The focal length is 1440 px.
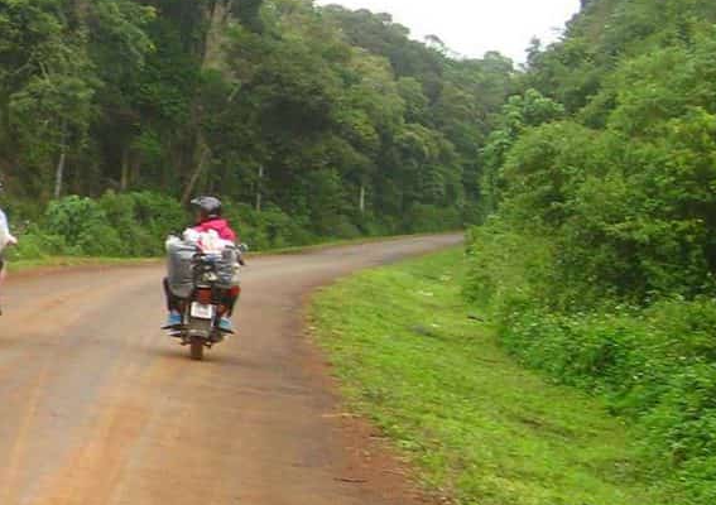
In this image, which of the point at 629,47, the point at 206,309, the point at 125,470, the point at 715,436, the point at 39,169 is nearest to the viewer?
the point at 125,470

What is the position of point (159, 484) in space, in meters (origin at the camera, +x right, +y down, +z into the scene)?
(-1.11, 1.30, 7.94)

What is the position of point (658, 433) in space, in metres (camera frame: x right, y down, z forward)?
(2.57, 1.56, 12.61)

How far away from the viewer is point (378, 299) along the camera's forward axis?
1124 inches

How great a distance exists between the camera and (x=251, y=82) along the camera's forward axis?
50615 mm

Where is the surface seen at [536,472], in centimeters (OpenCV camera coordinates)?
(124, 155, 1021)

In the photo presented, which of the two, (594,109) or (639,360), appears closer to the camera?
(639,360)

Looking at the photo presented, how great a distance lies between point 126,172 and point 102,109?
12.8ft

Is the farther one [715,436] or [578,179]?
[578,179]

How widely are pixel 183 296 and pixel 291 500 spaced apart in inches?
283

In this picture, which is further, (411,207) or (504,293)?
(411,207)

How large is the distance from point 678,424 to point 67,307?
9.83 m

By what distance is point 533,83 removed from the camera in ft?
160

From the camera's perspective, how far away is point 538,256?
2130 cm

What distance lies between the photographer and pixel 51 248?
119 feet

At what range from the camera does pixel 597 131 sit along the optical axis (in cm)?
2315

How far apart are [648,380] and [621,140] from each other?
617 centimetres

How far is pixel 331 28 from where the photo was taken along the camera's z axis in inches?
2469

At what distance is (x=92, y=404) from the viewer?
1058cm

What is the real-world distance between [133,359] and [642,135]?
29.7 feet

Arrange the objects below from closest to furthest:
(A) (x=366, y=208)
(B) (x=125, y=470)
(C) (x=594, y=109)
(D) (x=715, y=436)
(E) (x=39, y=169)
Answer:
1. (B) (x=125, y=470)
2. (D) (x=715, y=436)
3. (C) (x=594, y=109)
4. (E) (x=39, y=169)
5. (A) (x=366, y=208)

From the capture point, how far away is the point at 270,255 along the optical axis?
47.4 meters

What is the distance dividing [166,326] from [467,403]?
350 cm
